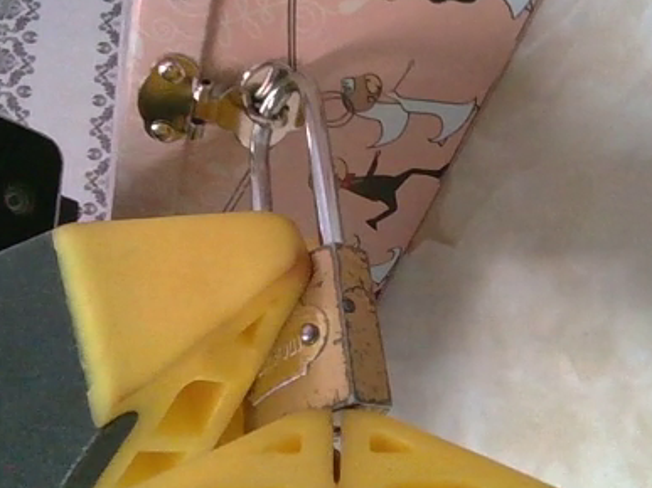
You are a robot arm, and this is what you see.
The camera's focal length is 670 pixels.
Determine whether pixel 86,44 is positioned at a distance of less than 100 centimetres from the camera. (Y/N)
Y
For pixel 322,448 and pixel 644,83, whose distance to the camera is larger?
pixel 644,83
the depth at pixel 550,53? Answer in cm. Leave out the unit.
13.9
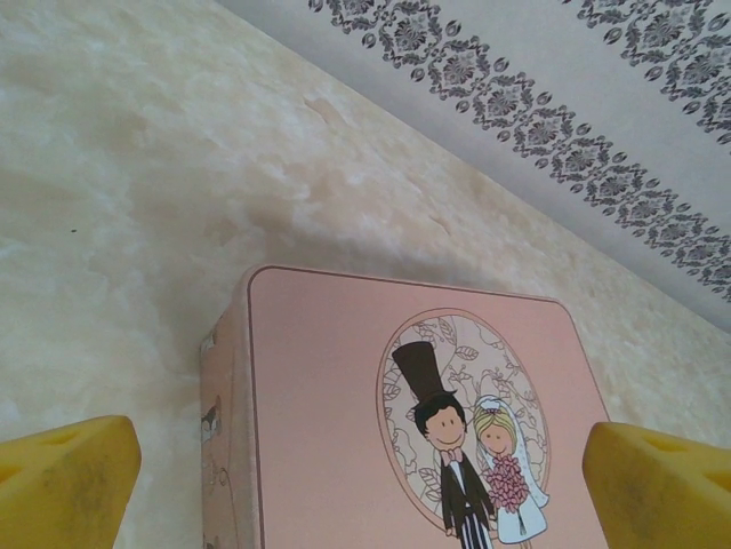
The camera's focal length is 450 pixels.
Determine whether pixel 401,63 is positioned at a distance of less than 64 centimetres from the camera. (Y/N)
Y
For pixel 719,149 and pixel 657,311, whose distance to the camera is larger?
pixel 657,311
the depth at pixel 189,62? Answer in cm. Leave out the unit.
36.2
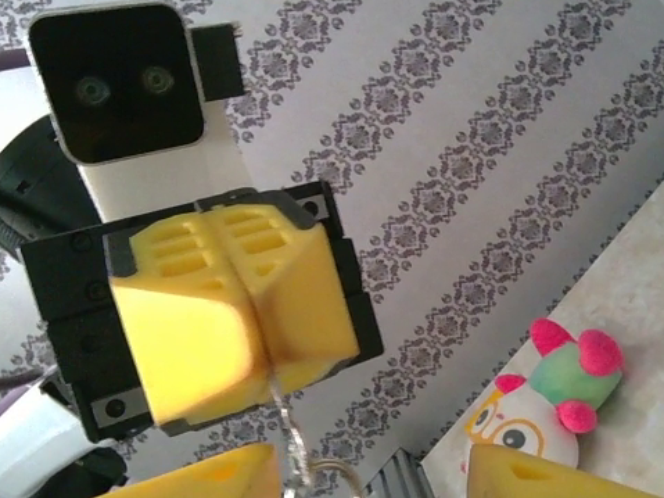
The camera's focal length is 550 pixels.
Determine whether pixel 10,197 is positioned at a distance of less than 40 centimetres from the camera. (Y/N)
Y
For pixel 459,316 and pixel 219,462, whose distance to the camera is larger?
pixel 459,316
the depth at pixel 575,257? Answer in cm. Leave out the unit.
76.0
